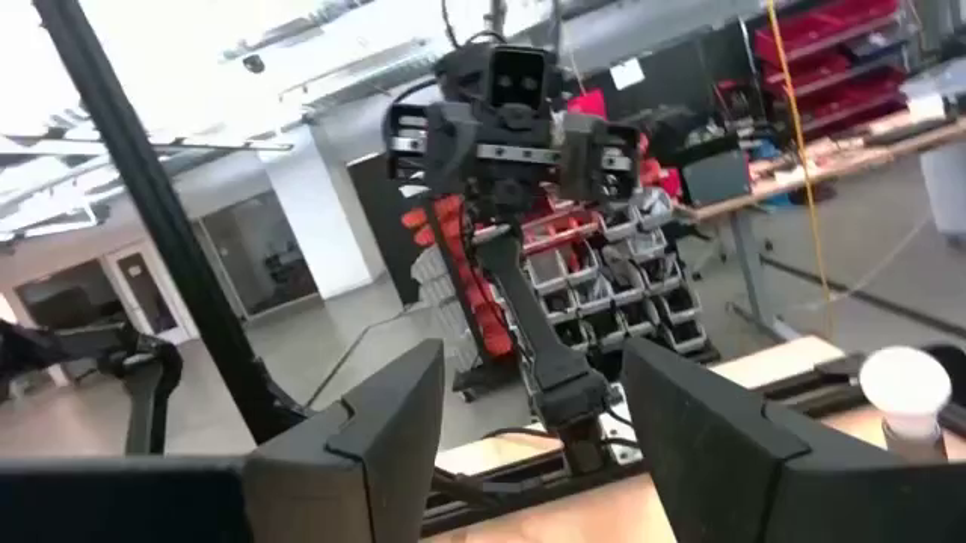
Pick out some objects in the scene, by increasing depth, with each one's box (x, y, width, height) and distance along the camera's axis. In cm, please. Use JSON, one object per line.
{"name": "wooden workbench", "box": [430, 336, 536, 207], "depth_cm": 55.6}
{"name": "wooden workbench", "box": [679, 113, 287, 109], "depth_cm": 195.2}
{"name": "red storage bin", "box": [765, 53, 86, 44], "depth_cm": 412.9}

